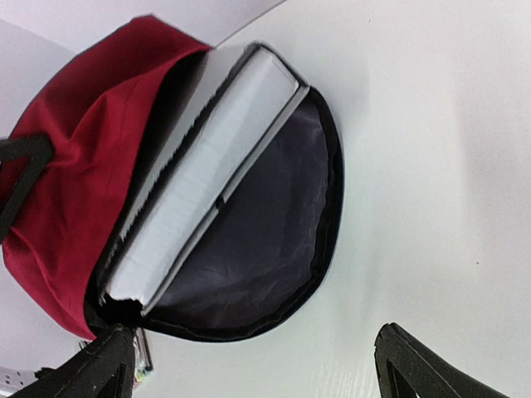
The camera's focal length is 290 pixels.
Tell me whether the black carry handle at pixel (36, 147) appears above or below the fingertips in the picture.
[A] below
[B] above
B

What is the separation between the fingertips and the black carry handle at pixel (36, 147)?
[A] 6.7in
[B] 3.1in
A

